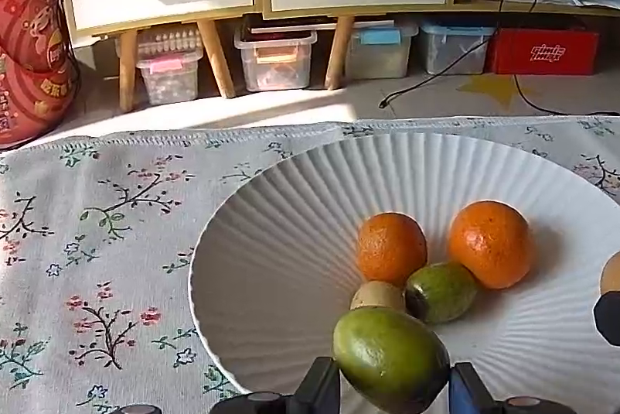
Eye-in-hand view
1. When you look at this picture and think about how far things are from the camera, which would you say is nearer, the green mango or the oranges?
The green mango.
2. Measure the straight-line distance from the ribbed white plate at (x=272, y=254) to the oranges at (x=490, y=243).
0.102 meters.
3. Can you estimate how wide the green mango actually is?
0.033 meters.
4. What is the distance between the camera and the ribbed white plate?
0.270 meters.
